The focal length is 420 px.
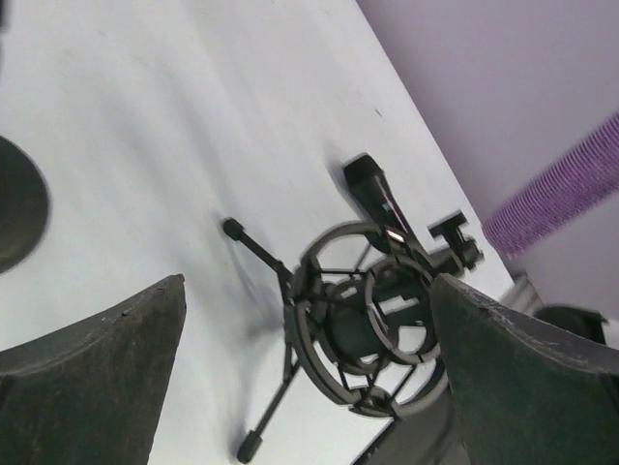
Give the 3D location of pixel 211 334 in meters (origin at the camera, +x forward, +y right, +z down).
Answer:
(0.334, -0.079, 0.082)

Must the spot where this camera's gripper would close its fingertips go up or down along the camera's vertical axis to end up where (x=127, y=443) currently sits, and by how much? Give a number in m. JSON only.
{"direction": "down", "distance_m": 0.033}

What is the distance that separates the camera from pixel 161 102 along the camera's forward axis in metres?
0.402

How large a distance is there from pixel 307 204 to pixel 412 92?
523mm

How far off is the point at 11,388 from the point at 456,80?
88.1 centimetres

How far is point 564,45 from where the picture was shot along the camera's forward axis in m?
0.688

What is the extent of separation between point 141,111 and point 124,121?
2.3 cm

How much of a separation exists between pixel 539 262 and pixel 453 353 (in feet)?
2.528

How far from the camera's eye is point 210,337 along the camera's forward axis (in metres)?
0.333

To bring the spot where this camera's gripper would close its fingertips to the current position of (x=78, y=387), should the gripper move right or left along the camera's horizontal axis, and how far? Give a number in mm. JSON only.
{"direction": "left", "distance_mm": 45}

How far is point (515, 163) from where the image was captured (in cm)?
77.5

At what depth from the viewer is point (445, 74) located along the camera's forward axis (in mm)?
822

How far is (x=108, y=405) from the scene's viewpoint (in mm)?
93

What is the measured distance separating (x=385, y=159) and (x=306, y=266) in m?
0.477

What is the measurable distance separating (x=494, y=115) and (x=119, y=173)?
691 mm

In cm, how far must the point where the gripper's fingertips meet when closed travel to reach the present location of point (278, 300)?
24.9

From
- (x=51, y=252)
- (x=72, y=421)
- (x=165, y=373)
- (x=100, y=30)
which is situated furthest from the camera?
(x=100, y=30)

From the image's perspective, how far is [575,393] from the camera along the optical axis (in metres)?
0.067

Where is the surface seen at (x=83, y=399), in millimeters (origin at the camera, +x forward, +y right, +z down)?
(83, -45, 34)

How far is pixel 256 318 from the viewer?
36.9 cm

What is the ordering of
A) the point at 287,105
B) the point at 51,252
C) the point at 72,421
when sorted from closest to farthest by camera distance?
the point at 72,421, the point at 51,252, the point at 287,105

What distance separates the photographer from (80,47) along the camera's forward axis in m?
0.368

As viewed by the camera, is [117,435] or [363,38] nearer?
[117,435]

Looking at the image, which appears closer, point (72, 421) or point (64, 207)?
point (72, 421)

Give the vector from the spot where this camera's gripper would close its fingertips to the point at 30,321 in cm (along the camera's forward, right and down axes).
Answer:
(11.0, -17.4, 3.6)

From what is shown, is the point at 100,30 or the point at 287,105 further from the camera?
the point at 287,105

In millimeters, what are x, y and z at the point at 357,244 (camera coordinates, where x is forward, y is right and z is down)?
(505, 58, 15)
